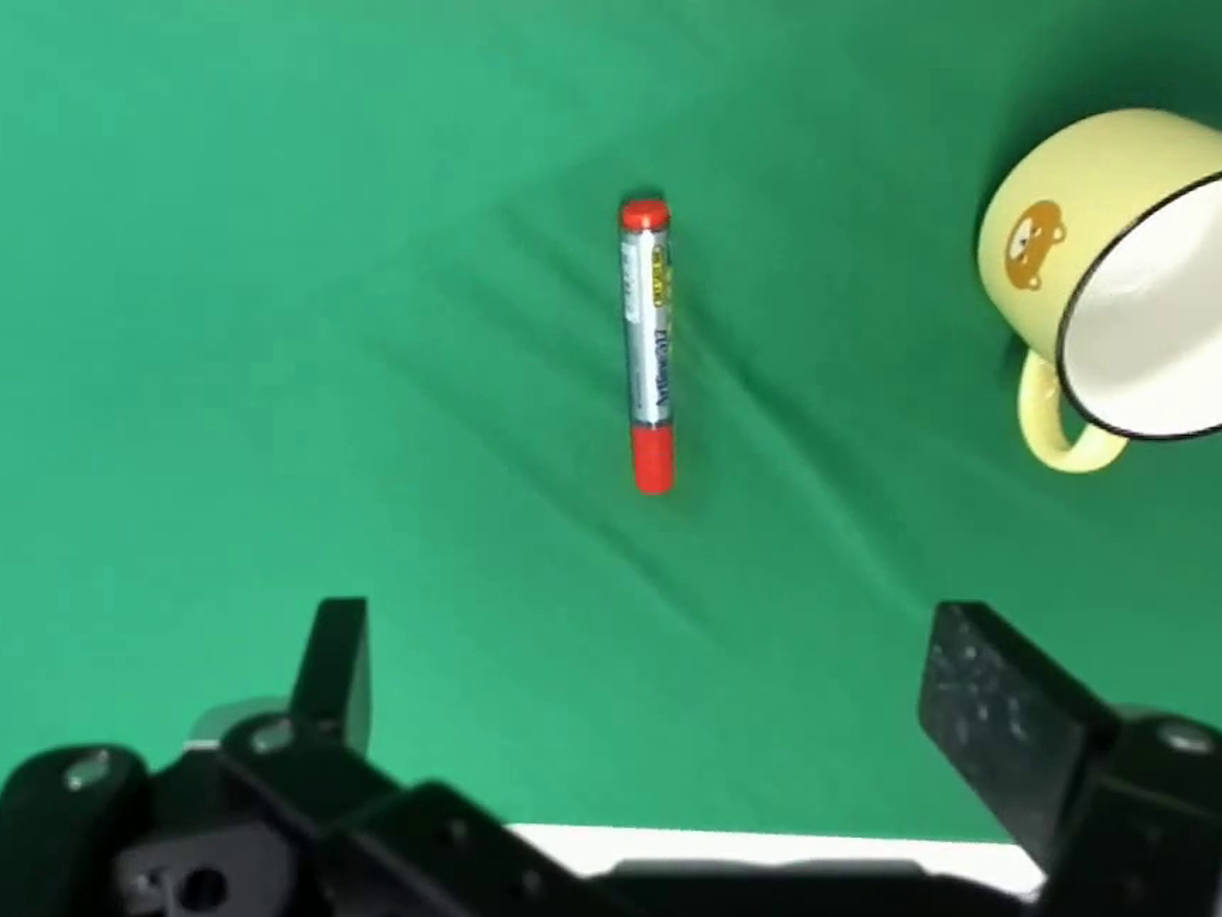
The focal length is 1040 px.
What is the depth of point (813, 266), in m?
0.414
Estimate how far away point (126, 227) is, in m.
0.405
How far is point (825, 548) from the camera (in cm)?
49.8
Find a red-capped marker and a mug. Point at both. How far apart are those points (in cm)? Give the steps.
Red-capped marker: at (645, 214), depth ≈ 39.1 cm
Mug: at (1167, 249), depth ≈ 39.0 cm
Offset in the image plane ≈ 19.6 cm
Depth offset = 39.1 - 39.0 = 0.1 cm
Straight-line distance = √(offset in the image plane² + depth offset²) = √(19.6² + 0.1²) = 19.6 cm
